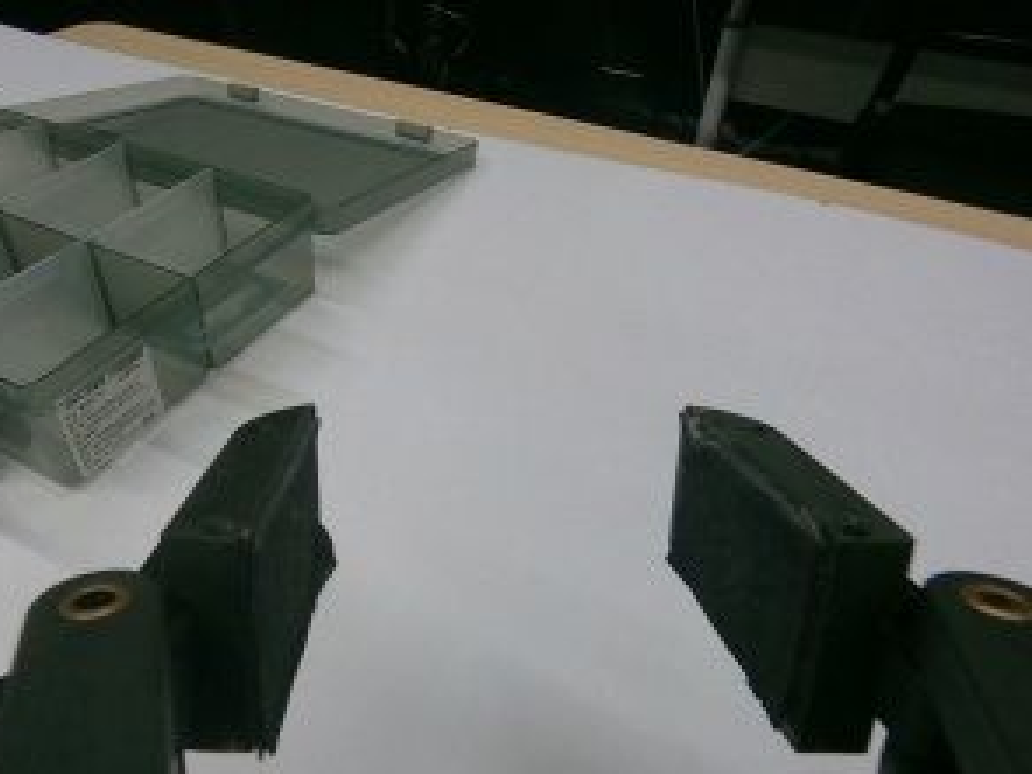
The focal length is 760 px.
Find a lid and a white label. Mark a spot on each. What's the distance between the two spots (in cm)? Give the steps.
Lid: at (348, 155), depth ≈ 39.6 cm
White label: at (110, 411), depth ≈ 22.5 cm
Offset across the image ≈ 14.3 cm
Depth offset = 39.6 - 22.5 = 17.1 cm
Total distance = √(offset across the image² + depth offset²) = √(14.3² + 17.1²) = 22.3 cm
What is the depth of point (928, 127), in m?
0.922
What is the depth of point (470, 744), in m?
0.173
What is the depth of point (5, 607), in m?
0.198
